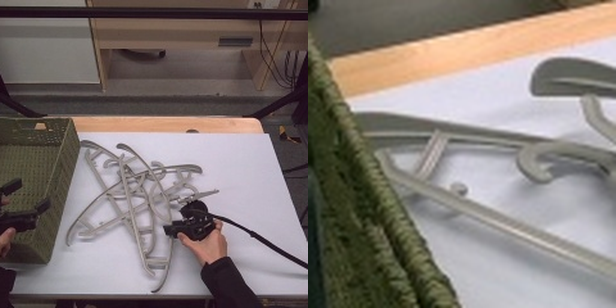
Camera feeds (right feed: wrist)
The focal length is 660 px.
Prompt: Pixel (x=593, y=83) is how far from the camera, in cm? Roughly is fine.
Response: It's roughly 36 cm from the lens.

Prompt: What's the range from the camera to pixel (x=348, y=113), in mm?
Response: Somewhere near 236 mm.

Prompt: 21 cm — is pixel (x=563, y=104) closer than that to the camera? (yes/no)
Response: no

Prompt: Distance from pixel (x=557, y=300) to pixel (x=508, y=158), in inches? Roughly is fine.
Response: ~5 in

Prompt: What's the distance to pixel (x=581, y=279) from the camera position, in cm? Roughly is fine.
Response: Somewhere near 33 cm.

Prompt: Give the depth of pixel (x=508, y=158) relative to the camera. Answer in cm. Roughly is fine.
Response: About 41 cm from the camera.

